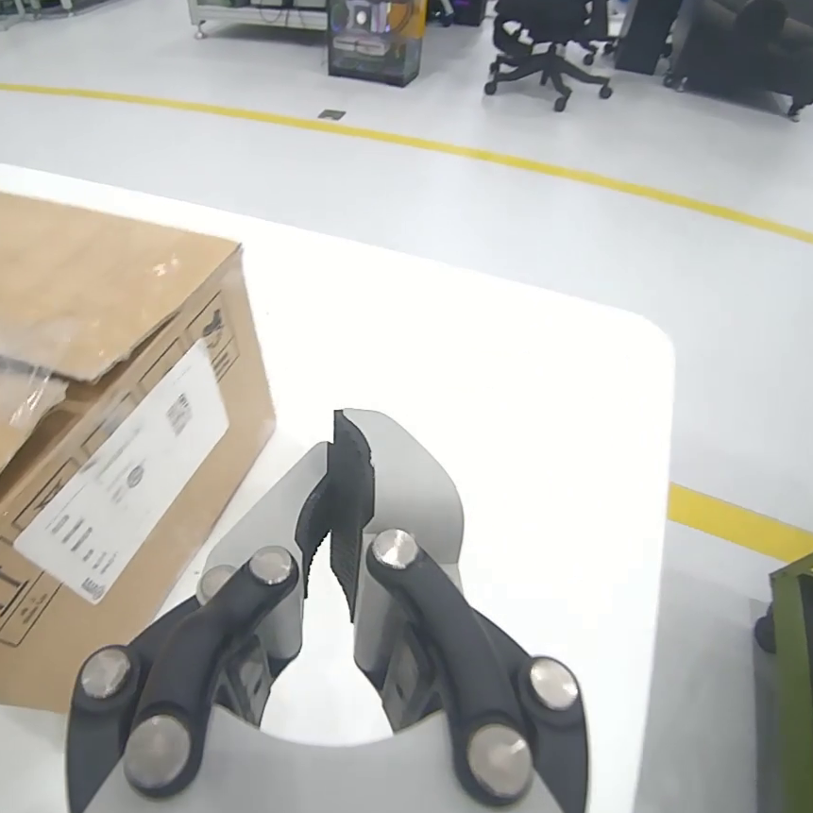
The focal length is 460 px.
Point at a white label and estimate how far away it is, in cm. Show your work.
Position in the image: (123, 477)
Endpoints: (53, 575), (219, 390)
Size in pixels = √((219 - 53)² + (575 - 390)²) = 249 px
Real size ≈ 12.9 cm
Depth = focal length · real size / size in pixels = 460 · 12.9 / 249 = 23.8 cm
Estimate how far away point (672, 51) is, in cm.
248.6
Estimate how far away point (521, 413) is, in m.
0.389
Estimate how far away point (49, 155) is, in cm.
201.8
